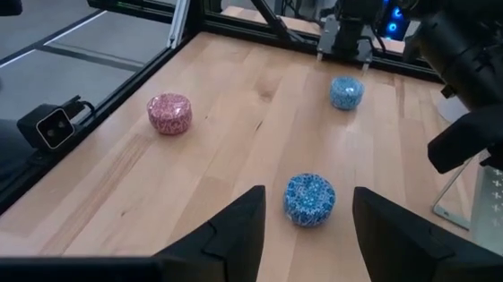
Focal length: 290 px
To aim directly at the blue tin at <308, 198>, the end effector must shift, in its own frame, down.
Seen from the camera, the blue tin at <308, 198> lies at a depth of 34.3 cm.
